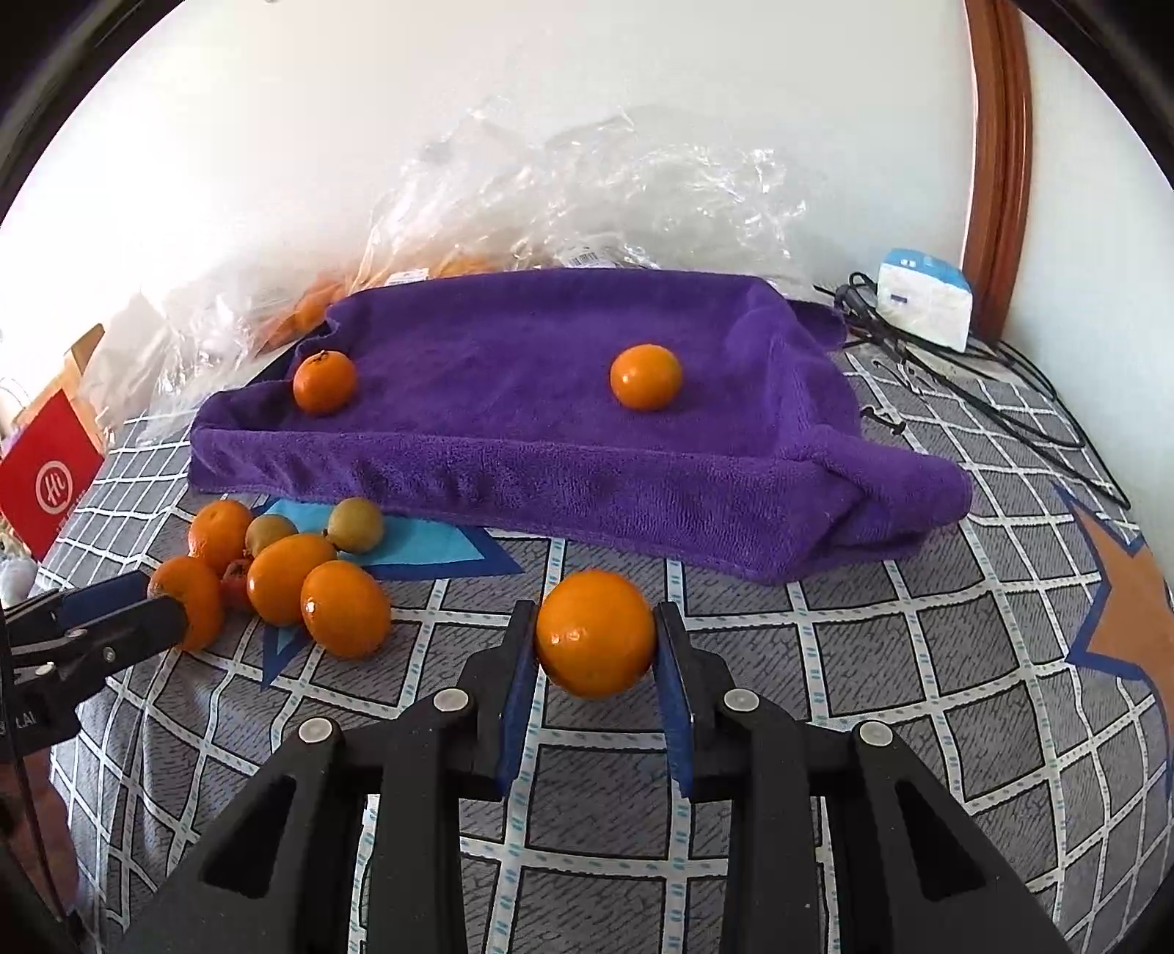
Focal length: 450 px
[request] Quick check: is the round orange tangerine more than 50 mm wide?
[reply] nope
[request] So to get the round orange tangerine to the purple terry towel seen at (558, 412), are we moving it closer to the camera or farther from the camera?
[reply] farther
[request] In the image, is the round orange tangerine up or down from the purple terry towel seen at (558, 412)?
[reply] down
